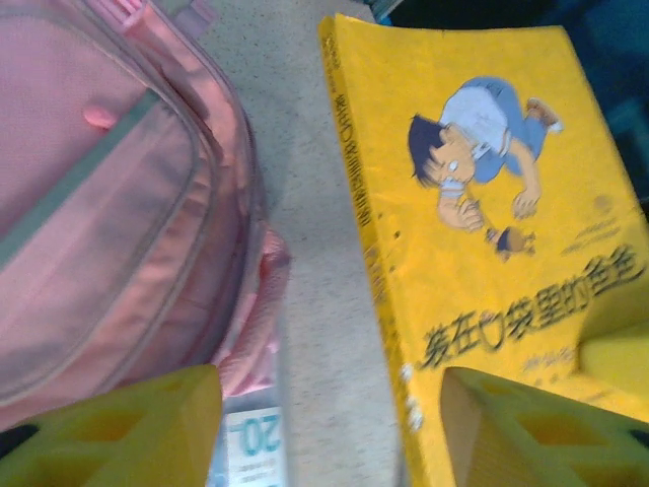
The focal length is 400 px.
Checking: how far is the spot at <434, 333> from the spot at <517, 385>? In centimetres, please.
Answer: 8.6
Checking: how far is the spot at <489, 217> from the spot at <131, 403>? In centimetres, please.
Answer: 16.6
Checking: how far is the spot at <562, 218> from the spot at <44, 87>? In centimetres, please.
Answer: 29.5
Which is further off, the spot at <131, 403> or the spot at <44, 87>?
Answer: spot at <44, 87>
